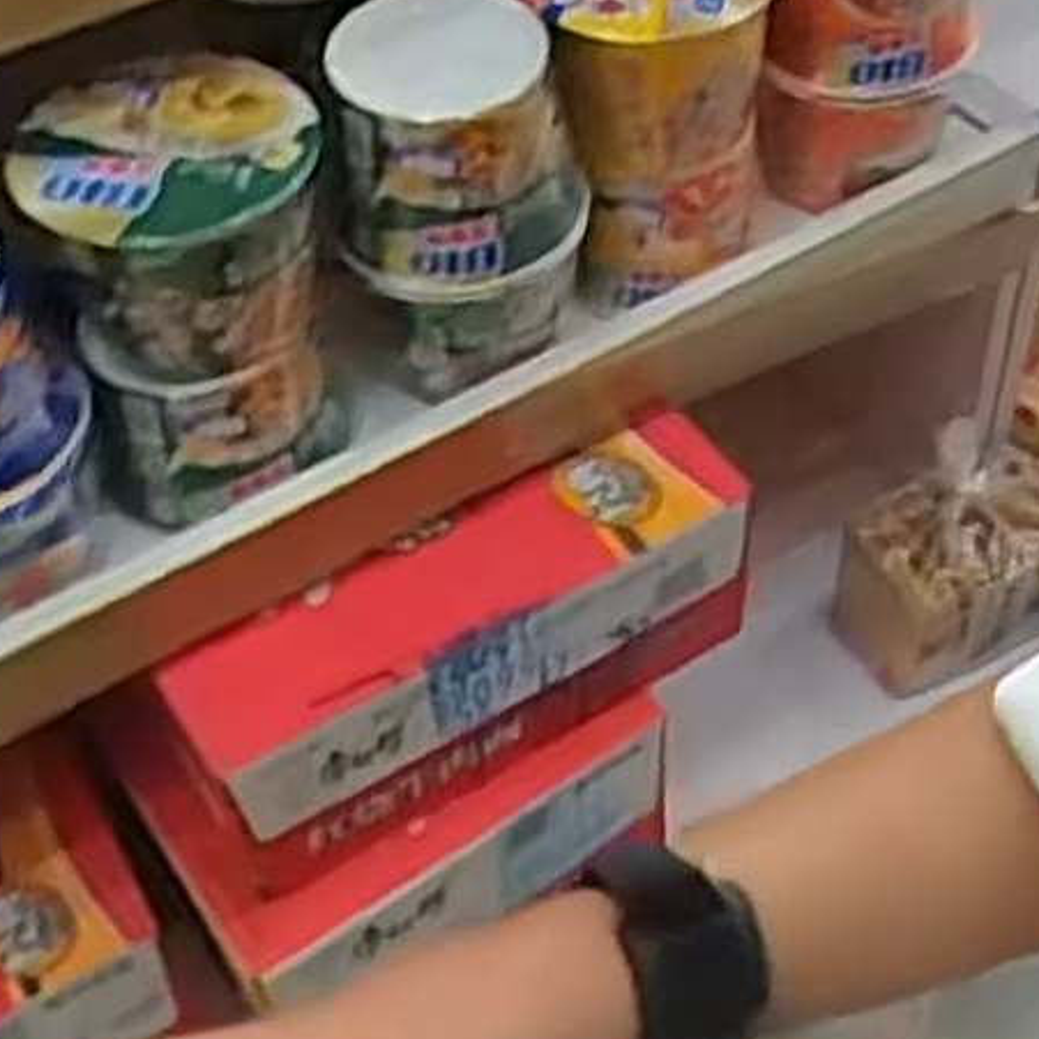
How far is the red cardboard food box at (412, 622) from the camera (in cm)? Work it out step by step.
Endpoints: (194, 795), (750, 483)
Physical span ≈ 37.7 cm
Span in pixels = √((750 - 194)² + (795 - 483)²) = 638 px
Focal length ≈ 1720 px
Distance from the camera = focal length · physical span / span in pixels = 1720 · 37.7 / 638 = 101.6 cm
